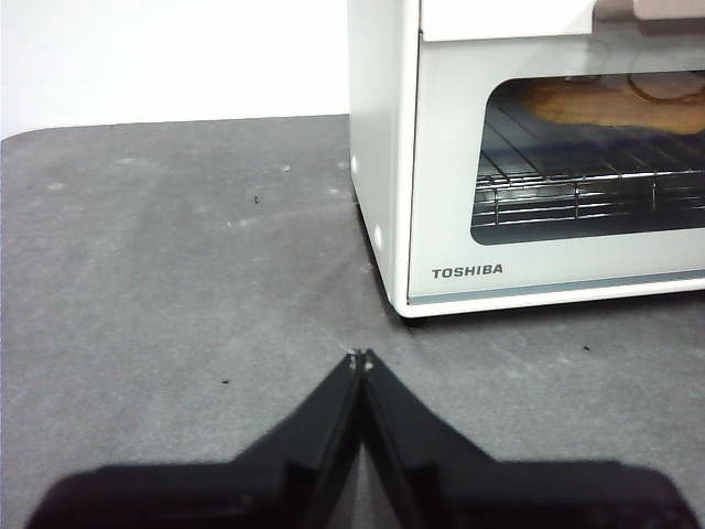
Input: Which is nearer to us in this shot, the oven @ x=441, y=165 or the table @ x=166, y=277?
Output: oven
Input: Find the depth of the point at x=643, y=49. Measure in cm. Leave out the unit.
Output: 21.8
Input: Who is nearer to the camera, the point at x=501, y=317 or the point at x=570, y=429?
Output: point at x=570, y=429
Input: The table @ x=166, y=277 is how far from the point at x=653, y=320, in cm? Leave out the unit.
Output: 33.3
